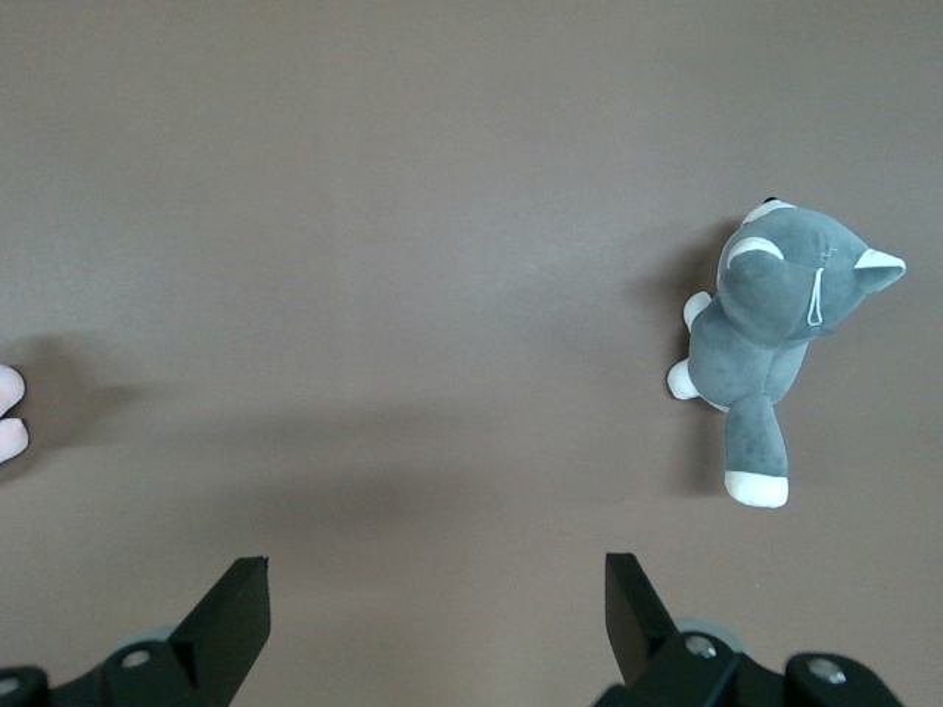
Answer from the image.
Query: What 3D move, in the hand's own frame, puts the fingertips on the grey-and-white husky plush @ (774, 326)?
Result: The grey-and-white husky plush @ (774, 326) is 263 millimeters to the right, 48 millimeters up and 314 millimeters forward.
